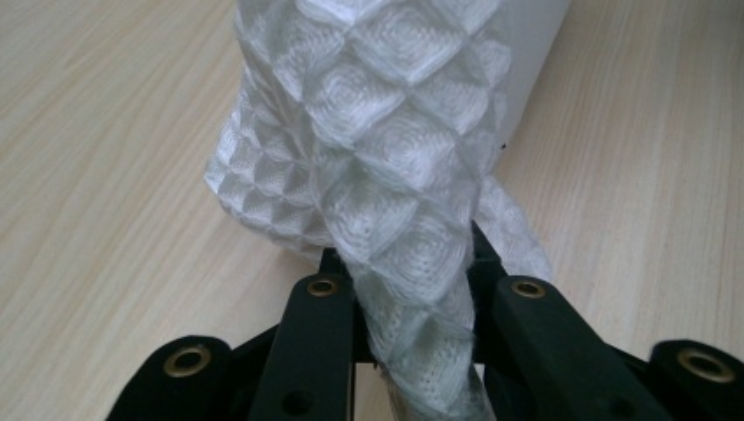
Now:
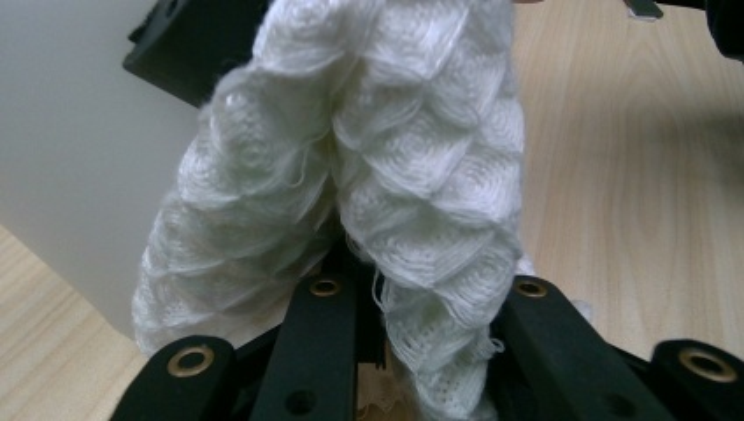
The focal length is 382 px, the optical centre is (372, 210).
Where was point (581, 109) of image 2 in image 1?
out of view
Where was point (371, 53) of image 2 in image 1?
out of view
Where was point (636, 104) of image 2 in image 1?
out of view
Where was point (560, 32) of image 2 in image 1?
out of view
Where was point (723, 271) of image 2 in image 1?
out of view
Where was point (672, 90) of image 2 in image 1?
out of view
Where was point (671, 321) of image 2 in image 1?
out of view
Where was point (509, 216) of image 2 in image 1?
moved
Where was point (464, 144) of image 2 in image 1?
moved
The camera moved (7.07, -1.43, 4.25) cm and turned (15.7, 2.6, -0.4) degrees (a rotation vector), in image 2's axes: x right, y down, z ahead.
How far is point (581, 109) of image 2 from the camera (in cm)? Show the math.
Match in image 1: out of view, so can't triangulate
Depth ~ 22.8 cm
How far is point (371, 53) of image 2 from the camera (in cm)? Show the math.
Match in image 1: out of view, so can't triangulate
Depth ~ 5.4 cm
